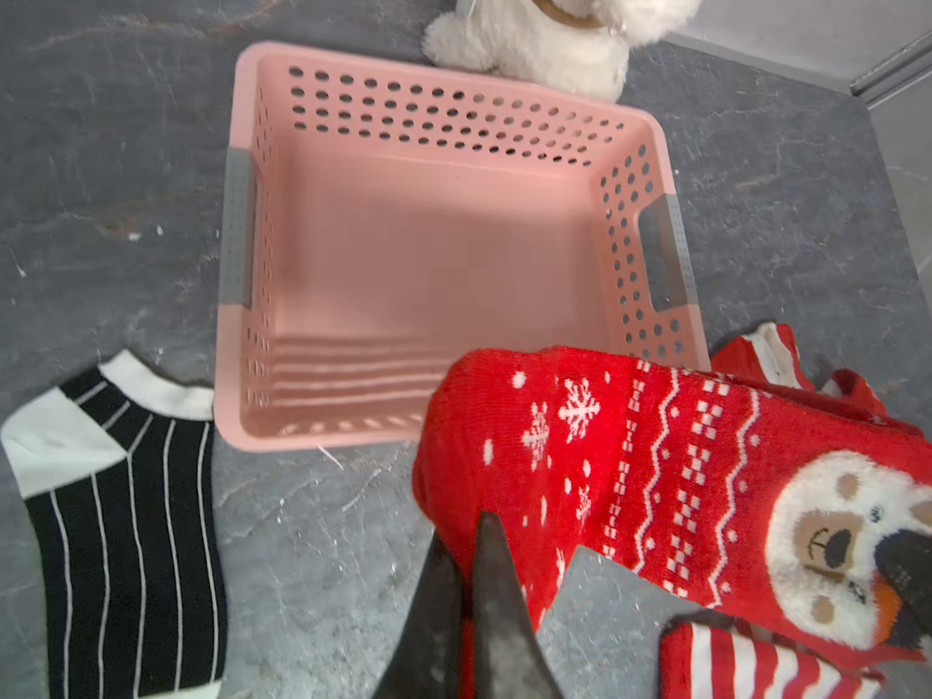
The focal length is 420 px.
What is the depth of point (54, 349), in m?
0.25
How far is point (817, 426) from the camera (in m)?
0.15
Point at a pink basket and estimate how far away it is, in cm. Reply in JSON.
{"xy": [450, 214], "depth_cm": 34.0}
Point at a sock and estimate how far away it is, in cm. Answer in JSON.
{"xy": [107, 443], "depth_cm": 23.9}
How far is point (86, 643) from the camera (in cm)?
21.6
